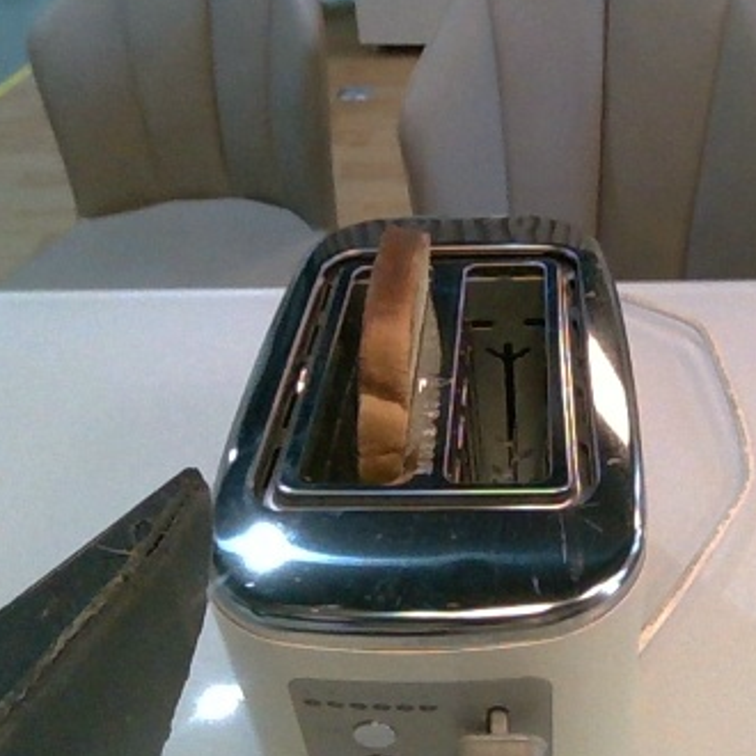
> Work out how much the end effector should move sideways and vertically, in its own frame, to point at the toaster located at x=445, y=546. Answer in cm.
To line the gripper up with the toaster located at x=445, y=546 in its own frame, it should move 2.9 centimeters to the left and 14.2 centimeters down.
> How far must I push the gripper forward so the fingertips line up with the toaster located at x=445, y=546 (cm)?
About 13.6 centimeters along the axis.
